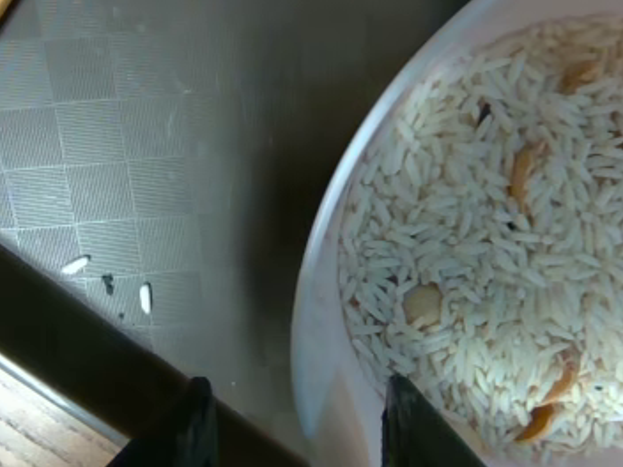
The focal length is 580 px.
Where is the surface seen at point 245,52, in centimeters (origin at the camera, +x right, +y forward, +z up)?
(-1.3, 11.0, 3.5)

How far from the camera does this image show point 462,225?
112mm

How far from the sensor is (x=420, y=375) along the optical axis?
4.61 inches

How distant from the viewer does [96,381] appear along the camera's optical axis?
0.12m

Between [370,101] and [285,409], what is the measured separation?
73mm

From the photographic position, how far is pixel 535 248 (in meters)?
0.11

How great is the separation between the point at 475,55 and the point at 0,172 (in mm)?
95

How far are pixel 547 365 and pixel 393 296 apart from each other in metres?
0.04

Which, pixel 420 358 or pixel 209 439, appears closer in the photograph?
pixel 209 439

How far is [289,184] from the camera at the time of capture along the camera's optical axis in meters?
0.12

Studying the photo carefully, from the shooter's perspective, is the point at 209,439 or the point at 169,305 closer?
the point at 209,439

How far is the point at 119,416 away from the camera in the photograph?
0.400ft

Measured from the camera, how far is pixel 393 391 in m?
0.09

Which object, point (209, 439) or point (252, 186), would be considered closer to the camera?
point (209, 439)

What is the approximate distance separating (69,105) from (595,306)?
0.364 feet

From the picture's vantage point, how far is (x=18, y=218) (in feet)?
0.38

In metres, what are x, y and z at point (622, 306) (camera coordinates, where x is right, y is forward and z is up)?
(0.062, 0.116, -0.015)

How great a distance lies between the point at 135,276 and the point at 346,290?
4.5cm

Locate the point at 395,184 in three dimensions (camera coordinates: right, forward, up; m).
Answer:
(0.016, 0.111, 0.009)

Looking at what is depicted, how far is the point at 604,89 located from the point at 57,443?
14.1 cm

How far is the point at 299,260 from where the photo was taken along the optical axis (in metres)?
0.12
